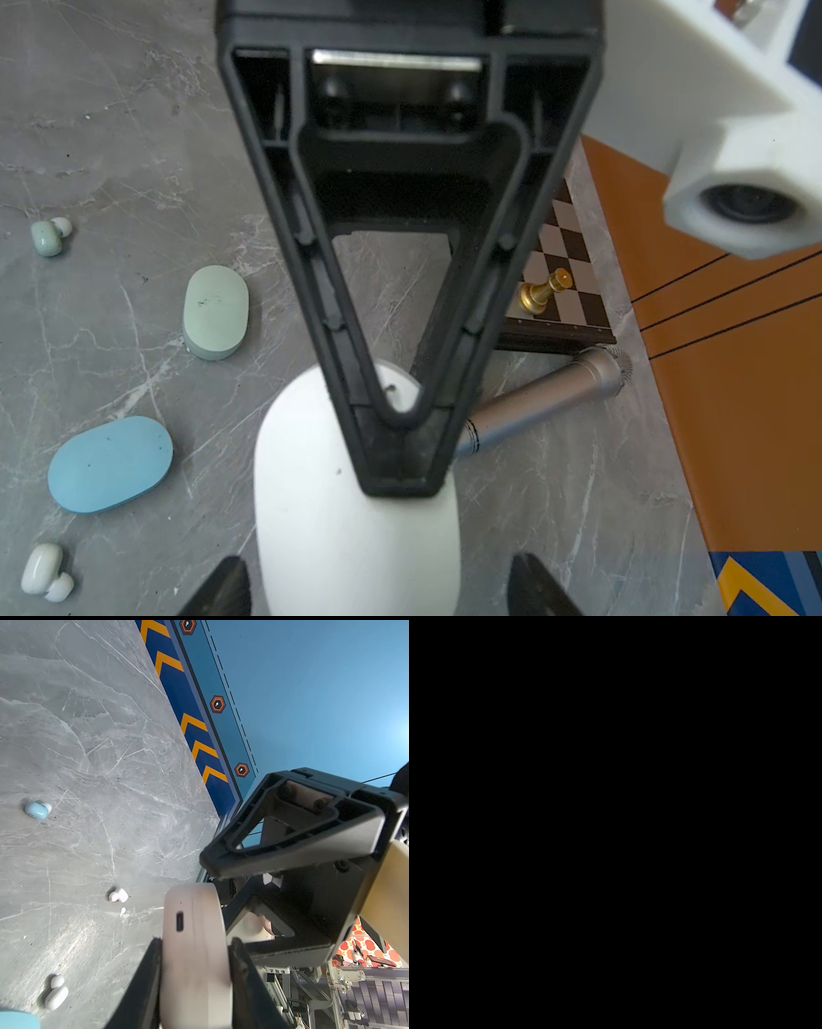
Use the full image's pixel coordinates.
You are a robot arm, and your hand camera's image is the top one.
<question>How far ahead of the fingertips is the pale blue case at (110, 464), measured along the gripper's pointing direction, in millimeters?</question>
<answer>Around 124 mm.</answer>
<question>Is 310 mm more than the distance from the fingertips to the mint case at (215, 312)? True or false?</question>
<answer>True.</answer>
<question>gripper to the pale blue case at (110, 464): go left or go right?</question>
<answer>Left.</answer>
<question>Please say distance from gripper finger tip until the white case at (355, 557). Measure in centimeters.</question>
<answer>Around 1.2 cm.</answer>
